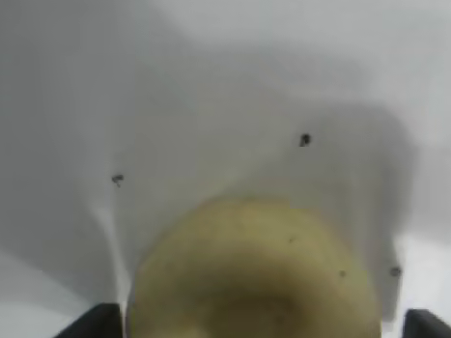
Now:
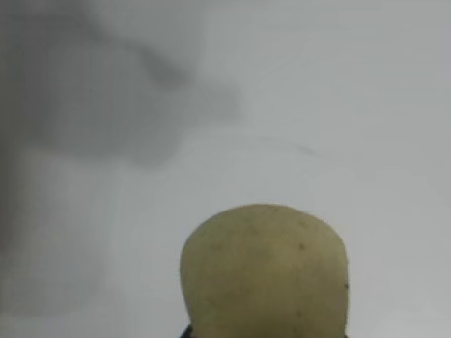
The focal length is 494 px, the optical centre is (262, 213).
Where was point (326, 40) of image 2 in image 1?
out of view
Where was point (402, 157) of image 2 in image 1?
out of view
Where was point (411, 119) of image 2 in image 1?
out of view
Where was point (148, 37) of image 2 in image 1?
out of view
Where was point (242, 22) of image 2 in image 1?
out of view
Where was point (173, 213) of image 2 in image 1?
out of view
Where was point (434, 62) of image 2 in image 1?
out of view
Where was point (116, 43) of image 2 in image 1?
out of view
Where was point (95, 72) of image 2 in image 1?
out of view
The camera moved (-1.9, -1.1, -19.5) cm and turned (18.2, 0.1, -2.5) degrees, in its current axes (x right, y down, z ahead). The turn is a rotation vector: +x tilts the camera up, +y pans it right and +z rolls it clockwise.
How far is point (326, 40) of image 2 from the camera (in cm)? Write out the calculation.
Same point in image 1: out of view, so can't triangulate
Depth by eye ≈ 31.5 cm
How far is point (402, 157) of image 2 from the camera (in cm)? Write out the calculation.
Same point in image 1: out of view, so can't triangulate
Depth by eye ≈ 31.1 cm
